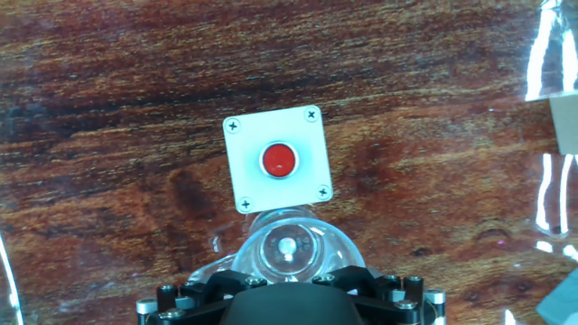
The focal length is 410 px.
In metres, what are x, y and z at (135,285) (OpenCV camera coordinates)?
(-0.150, 0.111, 0.389)

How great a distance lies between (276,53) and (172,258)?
21.8cm

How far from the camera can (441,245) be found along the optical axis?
41.1cm

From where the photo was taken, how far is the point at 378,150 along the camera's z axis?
400mm

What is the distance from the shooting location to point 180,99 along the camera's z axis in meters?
0.382

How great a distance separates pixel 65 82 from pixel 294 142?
226mm

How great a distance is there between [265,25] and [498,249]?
12.63 inches

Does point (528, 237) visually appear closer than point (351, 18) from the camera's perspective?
No

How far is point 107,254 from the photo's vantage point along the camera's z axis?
385 mm

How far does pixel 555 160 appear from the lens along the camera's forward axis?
0.415m

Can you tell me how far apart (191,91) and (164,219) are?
0.406 ft

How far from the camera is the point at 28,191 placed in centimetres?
37.6

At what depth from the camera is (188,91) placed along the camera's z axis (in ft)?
1.252

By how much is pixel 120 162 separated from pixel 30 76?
0.110m

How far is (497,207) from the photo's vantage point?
0.413m

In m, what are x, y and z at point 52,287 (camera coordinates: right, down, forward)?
(-0.225, 0.112, 0.383)

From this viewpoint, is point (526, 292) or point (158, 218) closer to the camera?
point (158, 218)

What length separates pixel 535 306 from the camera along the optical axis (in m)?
0.423

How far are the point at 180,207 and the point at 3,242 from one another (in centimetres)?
16.4

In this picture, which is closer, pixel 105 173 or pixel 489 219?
pixel 105 173

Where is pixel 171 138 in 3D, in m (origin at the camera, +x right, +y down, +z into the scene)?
(-0.114, -0.028, 0.383)
